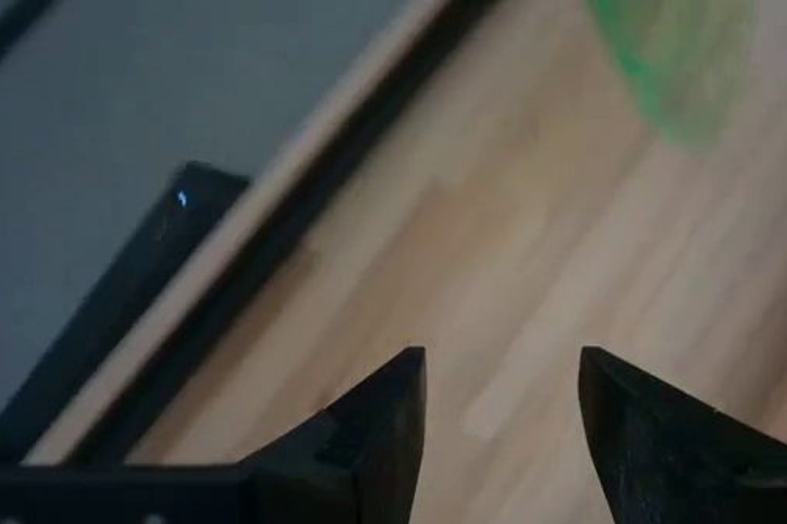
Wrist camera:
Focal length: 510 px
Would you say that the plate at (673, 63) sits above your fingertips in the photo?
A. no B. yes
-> B.
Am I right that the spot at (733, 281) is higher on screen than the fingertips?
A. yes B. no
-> A.
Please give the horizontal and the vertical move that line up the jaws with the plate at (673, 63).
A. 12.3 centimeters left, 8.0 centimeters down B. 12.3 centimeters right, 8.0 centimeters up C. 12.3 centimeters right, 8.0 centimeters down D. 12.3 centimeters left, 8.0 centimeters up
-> B.
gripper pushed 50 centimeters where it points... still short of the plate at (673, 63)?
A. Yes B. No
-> B.
